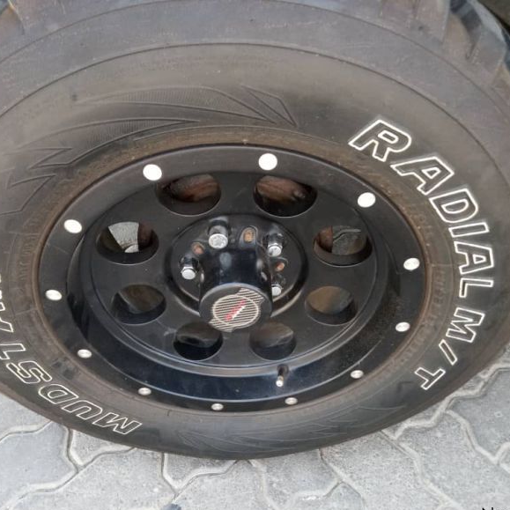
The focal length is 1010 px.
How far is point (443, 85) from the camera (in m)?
0.890
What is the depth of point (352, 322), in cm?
112.3
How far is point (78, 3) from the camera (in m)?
0.860
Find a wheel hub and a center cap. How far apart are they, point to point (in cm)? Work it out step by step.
Wheel hub: pixel (232, 277), depth ≈ 104.2 cm
Center cap: pixel (237, 310), depth ≈ 106.3 cm
Difference across the image ≈ 3.5 cm
Depth difference = 106.3 − 104.2 = 2.1 cm
Straight-line distance = √(difference across the image² + depth difference²) = √(3.5² + 2.1²) = 4.1 cm
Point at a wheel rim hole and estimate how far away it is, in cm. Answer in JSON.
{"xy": [283, 196], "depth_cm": 105.4}
